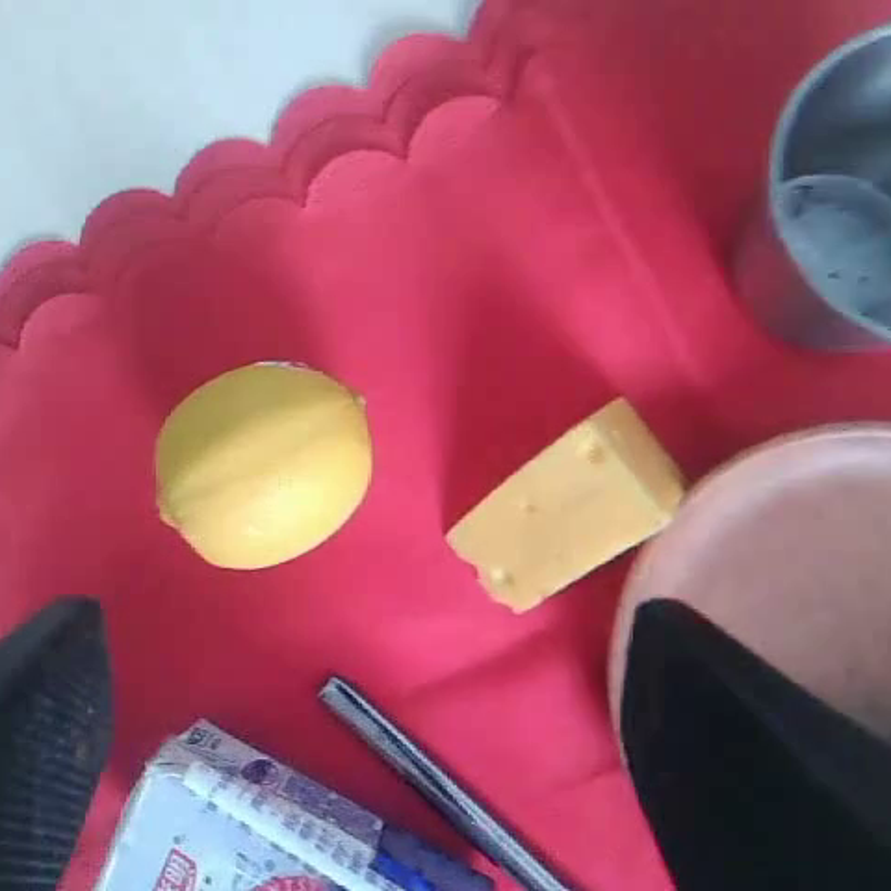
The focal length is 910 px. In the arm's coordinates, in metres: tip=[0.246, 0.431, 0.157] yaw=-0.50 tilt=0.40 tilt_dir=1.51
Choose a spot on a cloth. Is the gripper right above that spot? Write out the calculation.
Cloth: at (485, 236)
Where the gripper would land: (453, 521)
Error right in the image ≈ 0.008 m
Error up in the image ≈ 0.092 m
Image right, in the arm's axes = (cos(yaw), sin(yaw)) = (cos(-0.50), sin(-0.50)) = (0.878, -0.479)
Image up, in the arm's axes = (-sin(yaw), cos(yaw)) = (0.479, 0.878)
Move = error right × image right + error up × image up = 0.008 × (0.878, -0.479) + 0.092 × (0.479, 0.878) = (0.051, 0.077) m
Target = tip + move = (0.246, 0.431) + (0.051, 0.077) = (0.297, 0.508) m
Length of the move = √(0.051² + 0.077²) = 0.092 m
Lined up (within 0.02 m)? 0.092 ≥ 0.02, so no
